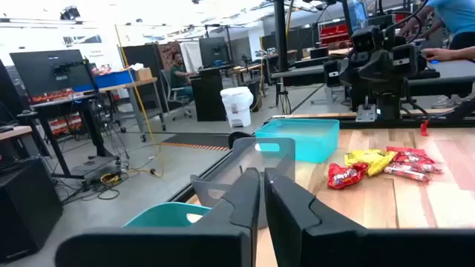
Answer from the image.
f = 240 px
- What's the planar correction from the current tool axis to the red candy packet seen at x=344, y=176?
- 17.7 centimeters right, 16.2 centimeters down
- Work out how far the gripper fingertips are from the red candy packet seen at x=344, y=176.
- ~37.3 centimeters
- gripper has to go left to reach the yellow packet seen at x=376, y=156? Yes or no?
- no
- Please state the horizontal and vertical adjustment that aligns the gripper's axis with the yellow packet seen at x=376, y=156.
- 25.9 centimeters right, 14.5 centimeters down
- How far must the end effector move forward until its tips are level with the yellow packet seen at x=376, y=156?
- ~33.3 centimeters
